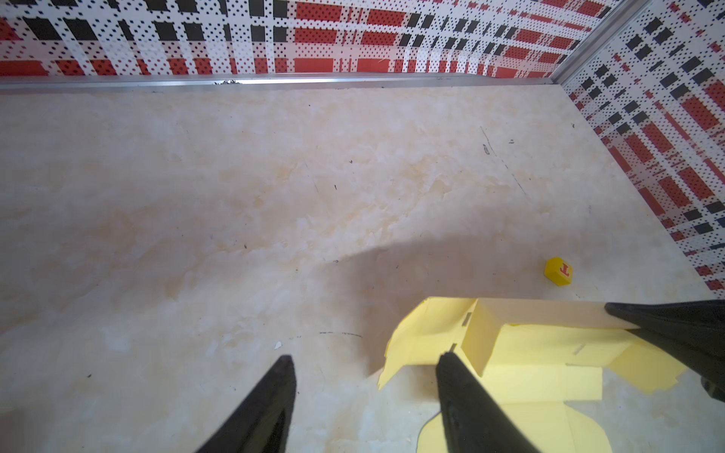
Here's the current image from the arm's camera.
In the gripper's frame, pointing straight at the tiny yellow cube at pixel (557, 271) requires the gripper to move down.
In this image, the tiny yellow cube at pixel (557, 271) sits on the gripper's right.
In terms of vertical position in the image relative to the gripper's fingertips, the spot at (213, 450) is further down.
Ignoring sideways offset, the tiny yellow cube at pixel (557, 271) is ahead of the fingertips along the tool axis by 24.1 cm.
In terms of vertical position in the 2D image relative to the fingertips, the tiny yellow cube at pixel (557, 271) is further up.
